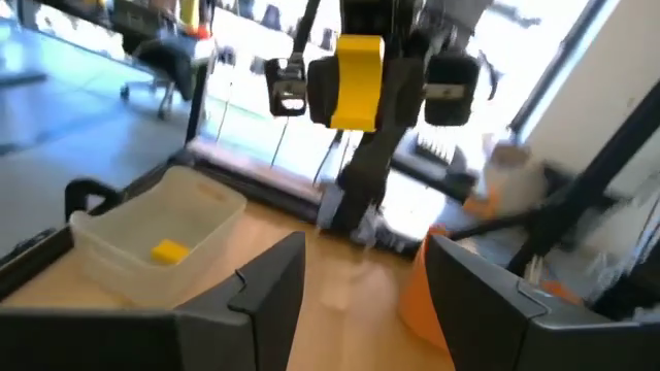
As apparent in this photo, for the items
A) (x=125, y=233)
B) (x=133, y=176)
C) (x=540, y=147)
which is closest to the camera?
(x=125, y=233)

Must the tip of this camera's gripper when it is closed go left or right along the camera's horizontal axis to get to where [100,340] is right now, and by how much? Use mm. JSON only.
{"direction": "left", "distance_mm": 35}

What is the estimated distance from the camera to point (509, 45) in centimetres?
302.7

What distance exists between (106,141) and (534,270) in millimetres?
2532

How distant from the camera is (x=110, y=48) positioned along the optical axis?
315.4cm

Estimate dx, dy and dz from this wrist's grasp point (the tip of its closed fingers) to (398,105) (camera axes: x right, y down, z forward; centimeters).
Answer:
(4.7, -9.2, 18.0)

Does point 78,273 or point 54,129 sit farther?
point 54,129

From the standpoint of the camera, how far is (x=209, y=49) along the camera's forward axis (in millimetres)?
1986

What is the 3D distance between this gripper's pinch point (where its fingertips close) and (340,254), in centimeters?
54.4

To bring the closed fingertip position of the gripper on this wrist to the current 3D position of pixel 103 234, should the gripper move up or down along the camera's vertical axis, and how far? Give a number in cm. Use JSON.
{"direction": "down", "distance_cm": 4.0}

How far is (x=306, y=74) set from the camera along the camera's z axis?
313mm

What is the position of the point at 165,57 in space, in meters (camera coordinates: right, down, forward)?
(-0.957, -0.752, 1.887)

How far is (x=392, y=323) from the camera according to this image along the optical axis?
1.766 feet

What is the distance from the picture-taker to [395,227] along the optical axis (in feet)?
2.416

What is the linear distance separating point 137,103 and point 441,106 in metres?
3.153

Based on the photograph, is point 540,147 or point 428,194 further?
point 540,147

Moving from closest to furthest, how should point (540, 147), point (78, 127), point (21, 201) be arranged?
point (21, 201)
point (78, 127)
point (540, 147)

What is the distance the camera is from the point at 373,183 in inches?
24.48

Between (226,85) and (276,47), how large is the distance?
2.060 ft

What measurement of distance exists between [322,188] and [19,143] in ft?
6.992

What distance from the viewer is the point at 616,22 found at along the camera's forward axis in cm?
248.1

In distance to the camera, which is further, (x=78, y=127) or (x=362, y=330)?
(x=78, y=127)

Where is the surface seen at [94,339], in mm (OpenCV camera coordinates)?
(-26, 16, 36)

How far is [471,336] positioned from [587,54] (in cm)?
341.3

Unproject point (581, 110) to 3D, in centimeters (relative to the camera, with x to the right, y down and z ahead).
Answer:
(205.6, -64.8, 273.4)

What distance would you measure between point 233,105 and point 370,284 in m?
3.116

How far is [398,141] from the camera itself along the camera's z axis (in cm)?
62.7
